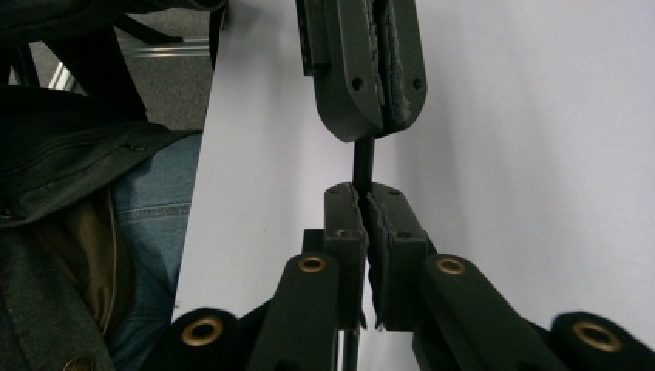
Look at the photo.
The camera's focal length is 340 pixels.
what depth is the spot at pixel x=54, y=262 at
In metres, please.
0.249 m
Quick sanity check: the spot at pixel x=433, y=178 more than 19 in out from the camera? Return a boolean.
false
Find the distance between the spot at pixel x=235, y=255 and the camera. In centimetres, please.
18.3 cm
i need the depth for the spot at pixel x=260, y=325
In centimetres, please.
6.5 cm
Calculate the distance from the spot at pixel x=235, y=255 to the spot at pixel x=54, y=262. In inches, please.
6.6 in
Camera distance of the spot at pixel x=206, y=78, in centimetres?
104.5 cm
